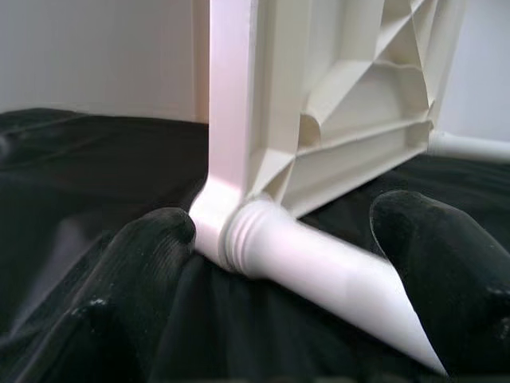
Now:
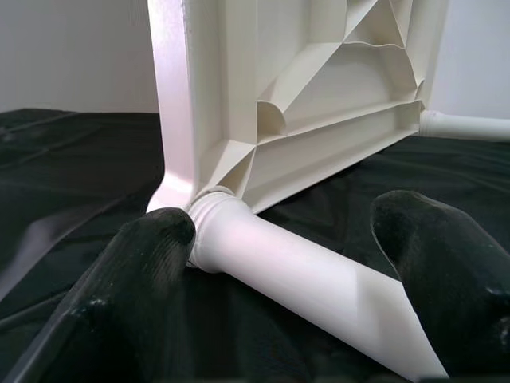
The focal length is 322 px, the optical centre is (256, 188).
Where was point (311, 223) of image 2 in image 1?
[340, 234]
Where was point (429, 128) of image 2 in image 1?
[437, 148]
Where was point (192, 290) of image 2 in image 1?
[237, 295]
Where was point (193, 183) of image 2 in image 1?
[241, 189]
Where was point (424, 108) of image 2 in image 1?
[433, 127]
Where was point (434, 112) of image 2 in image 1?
[442, 132]
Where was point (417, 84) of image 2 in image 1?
[429, 105]
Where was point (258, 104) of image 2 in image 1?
[301, 116]
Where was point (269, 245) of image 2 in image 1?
[322, 252]
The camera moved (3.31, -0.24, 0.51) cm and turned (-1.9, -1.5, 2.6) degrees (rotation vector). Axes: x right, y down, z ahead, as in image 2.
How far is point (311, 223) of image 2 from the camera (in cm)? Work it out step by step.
Match in image 1: (340, 234)
Lens distortion: small
Without the rotation = (340, 234) rotated by (1.9, 1.5, -2.6) degrees = (350, 219)
Disparity in x = 350 - 311 = 39 px
Pixels from centre = 350 - 256 = 94 px
Depth = (focal length · move right - pixels from centre · move ahead) / disparity = (322 · 3.31 - 94 · 0.51) / 39 = (1065.82 - 47.94) / 39 = 1017.88 / 39 = 26.1 cm
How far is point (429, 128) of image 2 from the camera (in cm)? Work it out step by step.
Match in image 1: (437, 148)
Lens distortion: small
Without the rotation = (437, 148) rotated by (1.9, 1.5, -2.6) degrees = (447, 128)
Disparity in x = 447 - 429 = 18 px
Pixels from centre = 447 - 256 = 191 px
Depth = (focal length · move right - pixels from centre · move ahead) / disparity = (322 · 3.31 - 191 · 0.51) / 18 = (1065.82 - 97.41) / 18 = 968.41 / 18 = 53.8 cm
